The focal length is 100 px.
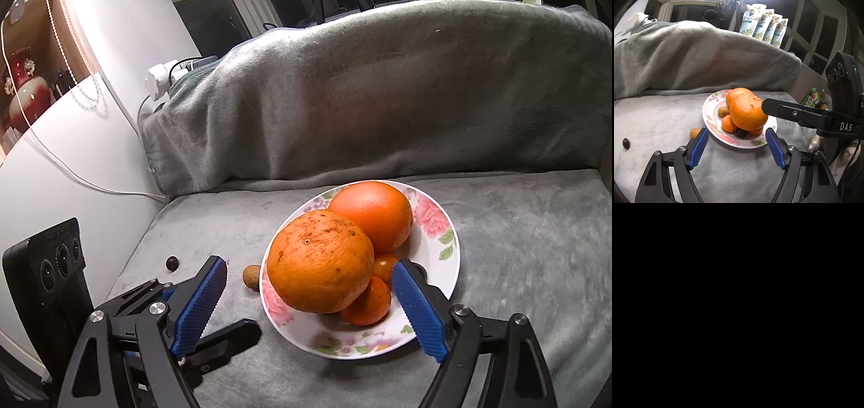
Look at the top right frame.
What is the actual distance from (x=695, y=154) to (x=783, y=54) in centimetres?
40.0

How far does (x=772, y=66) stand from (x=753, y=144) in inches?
11.55

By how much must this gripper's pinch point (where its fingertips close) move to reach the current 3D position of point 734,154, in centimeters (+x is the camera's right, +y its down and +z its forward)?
(-0.5, 6.3, 3.6)

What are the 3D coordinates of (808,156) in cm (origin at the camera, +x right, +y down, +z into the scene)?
(6.8, 5.0, 6.1)

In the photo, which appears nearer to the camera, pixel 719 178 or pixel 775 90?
pixel 719 178

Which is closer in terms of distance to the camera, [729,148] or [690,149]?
[690,149]

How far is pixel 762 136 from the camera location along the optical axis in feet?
0.64

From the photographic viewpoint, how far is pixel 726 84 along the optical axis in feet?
1.05

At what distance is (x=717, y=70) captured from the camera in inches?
10.38

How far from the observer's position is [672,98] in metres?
0.23

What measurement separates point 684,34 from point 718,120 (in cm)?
23.1

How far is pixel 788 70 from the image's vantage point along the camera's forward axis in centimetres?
37.6

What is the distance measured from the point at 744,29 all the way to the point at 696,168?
53.9 cm

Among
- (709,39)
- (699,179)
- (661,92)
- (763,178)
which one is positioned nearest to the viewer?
(699,179)

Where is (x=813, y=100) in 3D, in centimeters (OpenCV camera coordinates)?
(60.2, -3.0, 58.7)

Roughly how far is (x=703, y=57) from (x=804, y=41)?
71.09 inches

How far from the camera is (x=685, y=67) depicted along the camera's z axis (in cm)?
22.4

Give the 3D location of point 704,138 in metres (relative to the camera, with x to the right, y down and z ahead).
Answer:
(-0.038, 0.040, 0.103)

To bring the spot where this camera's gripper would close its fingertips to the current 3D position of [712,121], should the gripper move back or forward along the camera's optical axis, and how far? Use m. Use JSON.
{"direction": "forward", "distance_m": 0.061}

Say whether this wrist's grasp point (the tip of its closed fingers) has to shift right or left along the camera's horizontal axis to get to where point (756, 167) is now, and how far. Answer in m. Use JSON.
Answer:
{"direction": "right", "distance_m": 0.036}

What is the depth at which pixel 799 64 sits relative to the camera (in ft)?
1.22

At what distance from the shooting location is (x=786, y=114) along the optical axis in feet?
0.29

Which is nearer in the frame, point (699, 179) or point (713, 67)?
point (699, 179)

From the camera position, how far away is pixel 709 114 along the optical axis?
7.98 inches

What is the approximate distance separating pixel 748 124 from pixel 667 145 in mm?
160

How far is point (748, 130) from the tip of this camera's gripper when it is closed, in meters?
0.03

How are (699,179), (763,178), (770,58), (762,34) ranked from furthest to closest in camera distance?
(762,34) → (770,58) → (763,178) → (699,179)
